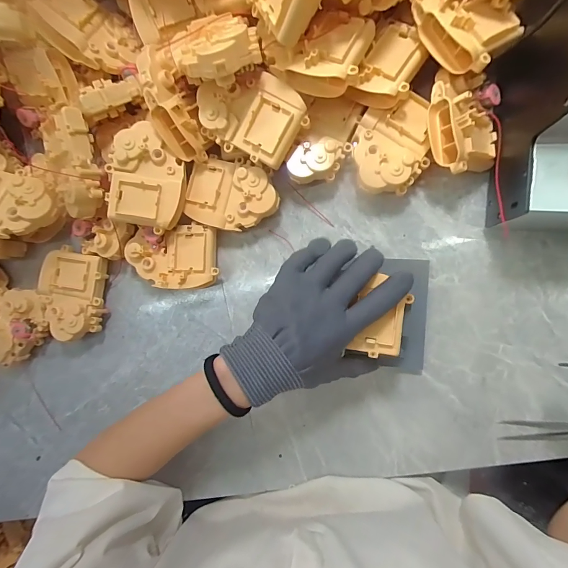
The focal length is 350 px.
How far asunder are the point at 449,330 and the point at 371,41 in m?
0.272

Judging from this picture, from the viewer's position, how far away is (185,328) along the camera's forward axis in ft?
1.301

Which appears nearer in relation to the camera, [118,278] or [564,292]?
[564,292]

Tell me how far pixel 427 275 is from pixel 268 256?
0.537ft

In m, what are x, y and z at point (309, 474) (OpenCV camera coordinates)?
(0.027, 0.203, 0.369)

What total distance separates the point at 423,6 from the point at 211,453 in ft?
1.551

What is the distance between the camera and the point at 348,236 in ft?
1.188

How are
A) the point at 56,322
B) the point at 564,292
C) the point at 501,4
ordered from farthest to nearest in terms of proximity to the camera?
the point at 56,322 > the point at 564,292 > the point at 501,4

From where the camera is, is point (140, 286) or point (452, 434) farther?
point (140, 286)

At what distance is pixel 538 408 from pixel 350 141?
1.025ft

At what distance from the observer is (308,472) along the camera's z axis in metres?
0.369

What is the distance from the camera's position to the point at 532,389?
332 mm

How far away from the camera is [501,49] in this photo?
264 millimetres

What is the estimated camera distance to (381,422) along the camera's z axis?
35.6 centimetres

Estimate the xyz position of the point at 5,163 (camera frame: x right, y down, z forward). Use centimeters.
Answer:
(-31.5, -13.6, 39.1)

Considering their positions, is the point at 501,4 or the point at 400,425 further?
the point at 400,425

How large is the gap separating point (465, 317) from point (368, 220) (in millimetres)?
135

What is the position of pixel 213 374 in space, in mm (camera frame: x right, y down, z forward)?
(-57, 73, 282)

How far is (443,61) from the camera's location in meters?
0.289

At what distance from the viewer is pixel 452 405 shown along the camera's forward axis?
1.132 ft

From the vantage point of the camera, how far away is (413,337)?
0.347 meters

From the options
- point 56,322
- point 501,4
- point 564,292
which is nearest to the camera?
point 501,4

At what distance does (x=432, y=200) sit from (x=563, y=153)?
4.26 inches
